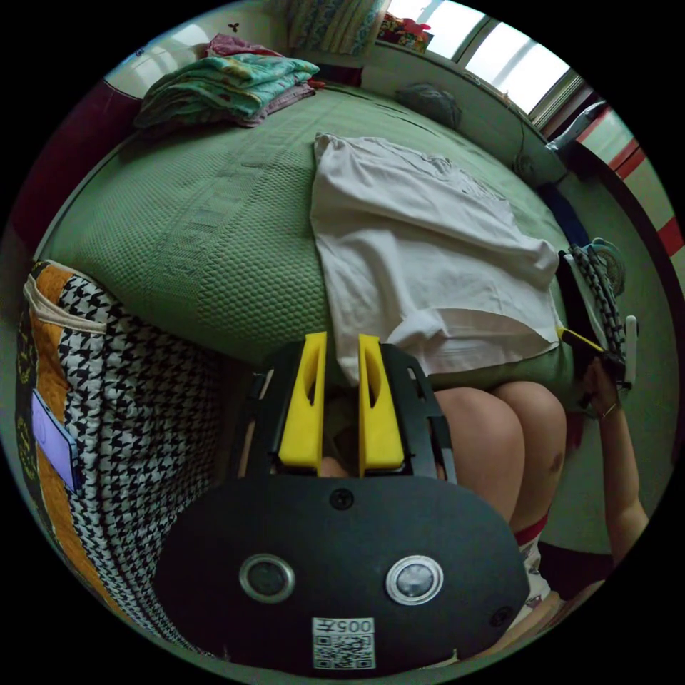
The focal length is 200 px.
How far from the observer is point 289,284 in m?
0.215

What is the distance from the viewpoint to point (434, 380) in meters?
0.268

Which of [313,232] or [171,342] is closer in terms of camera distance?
[313,232]

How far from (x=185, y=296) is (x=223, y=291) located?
0.051 metres

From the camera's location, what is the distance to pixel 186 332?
0.210m

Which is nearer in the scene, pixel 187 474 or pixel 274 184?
pixel 274 184

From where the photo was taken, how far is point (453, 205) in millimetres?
293

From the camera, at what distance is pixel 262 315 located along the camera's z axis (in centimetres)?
21.2

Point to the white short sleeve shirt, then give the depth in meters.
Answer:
[428, 271], 0.264 meters

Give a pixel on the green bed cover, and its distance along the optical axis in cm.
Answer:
(214, 227), 19.5 cm

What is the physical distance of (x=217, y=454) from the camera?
1.745 ft

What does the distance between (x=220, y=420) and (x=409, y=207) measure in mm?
704

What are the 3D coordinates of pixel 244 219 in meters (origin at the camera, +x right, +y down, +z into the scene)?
(-0.134, -0.171, 0.212)

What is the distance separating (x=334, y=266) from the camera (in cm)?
23.0

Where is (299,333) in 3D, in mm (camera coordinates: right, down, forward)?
(-53, -17, 225)

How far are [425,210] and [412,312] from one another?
182mm

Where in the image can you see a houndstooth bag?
(120, 399)

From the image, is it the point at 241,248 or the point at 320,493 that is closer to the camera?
the point at 320,493

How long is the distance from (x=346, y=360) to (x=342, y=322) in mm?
45

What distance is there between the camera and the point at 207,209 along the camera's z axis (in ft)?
0.643
